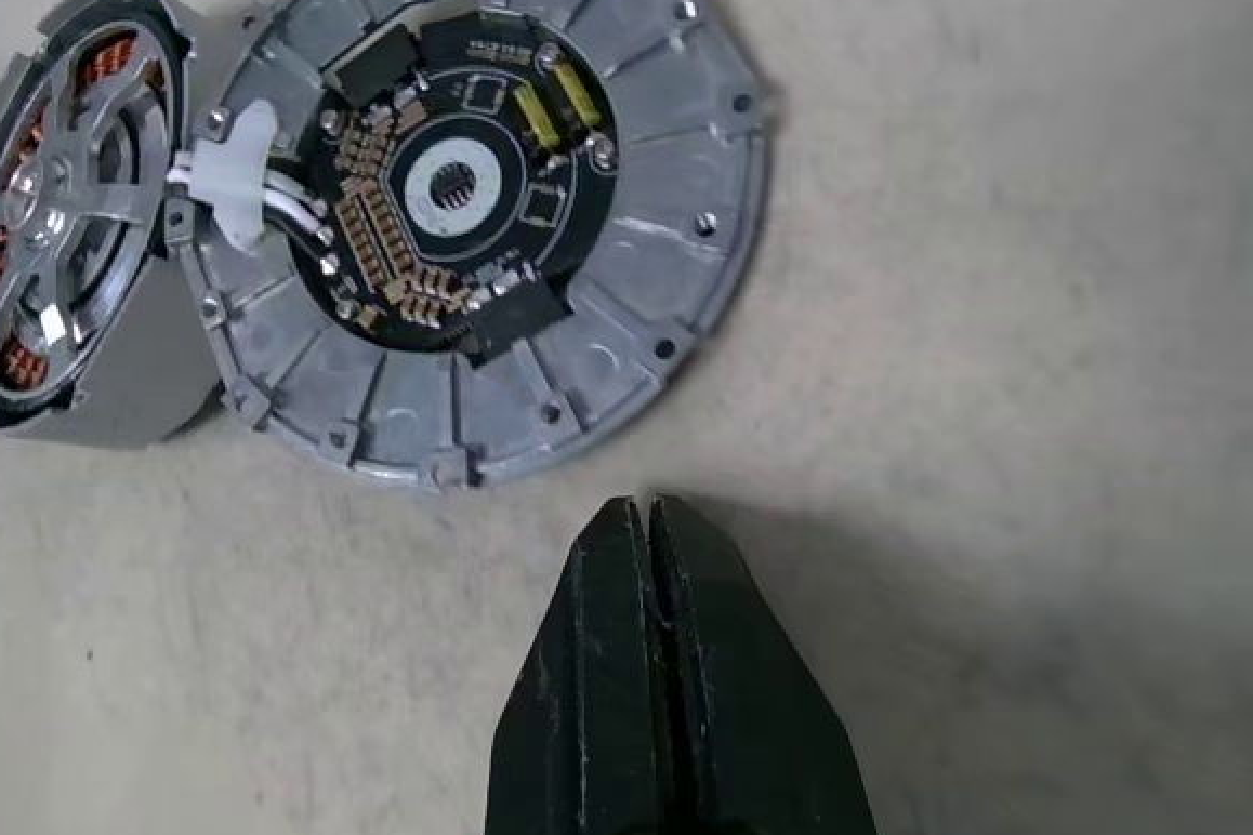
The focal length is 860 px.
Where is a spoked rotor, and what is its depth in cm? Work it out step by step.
Pixel: (59, 219)
Endpoints: (9, 390), (131, 22)
Span in pixels = √((131 − 9)² + (390 − 22)²) = 388 px
Physical span ≈ 7.3 cm
Distance from the camera = focal length × physical span ÷ span in pixels = 860 × 7.3 ÷ 388 = 16.2 cm
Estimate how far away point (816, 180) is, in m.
0.108
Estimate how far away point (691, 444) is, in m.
0.109
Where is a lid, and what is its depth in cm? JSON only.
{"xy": [485, 182], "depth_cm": 12.3}
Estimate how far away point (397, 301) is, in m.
0.124
